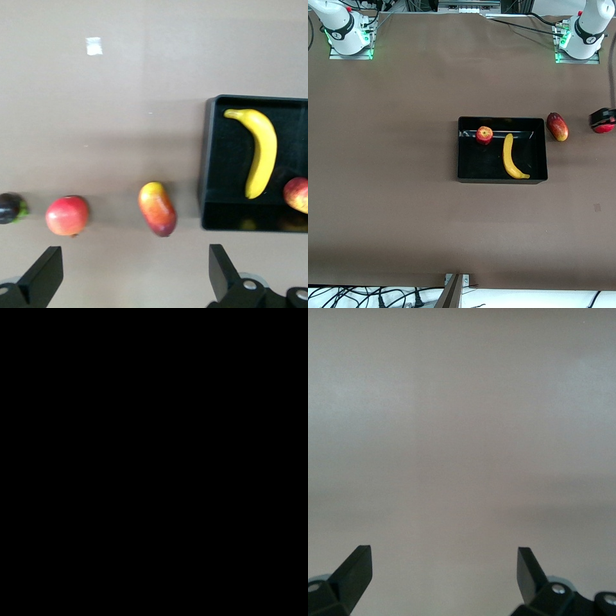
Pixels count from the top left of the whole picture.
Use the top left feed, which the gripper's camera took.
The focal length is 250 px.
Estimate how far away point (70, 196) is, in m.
0.54
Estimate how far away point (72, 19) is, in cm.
44.5
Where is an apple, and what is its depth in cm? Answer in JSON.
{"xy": [306, 196], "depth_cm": 47.4}
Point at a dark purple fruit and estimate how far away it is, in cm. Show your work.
Location: (6, 208)
Opposite edges: (8, 193), (8, 223)
Apparent size = 223 - 193 = 30 px
Actual size ≈ 6.1 cm
Distance = focal length × actual size / apparent size = 250 × 6.1 / 30 = 50.8 cm
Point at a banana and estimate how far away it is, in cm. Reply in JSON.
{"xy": [261, 153], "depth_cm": 48.6}
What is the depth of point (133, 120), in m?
0.49
